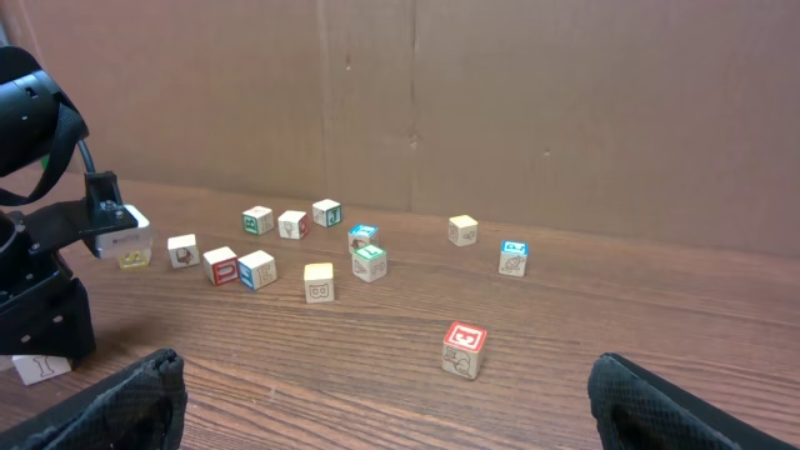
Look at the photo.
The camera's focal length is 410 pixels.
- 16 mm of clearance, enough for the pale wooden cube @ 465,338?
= No
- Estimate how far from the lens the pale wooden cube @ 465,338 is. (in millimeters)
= 335
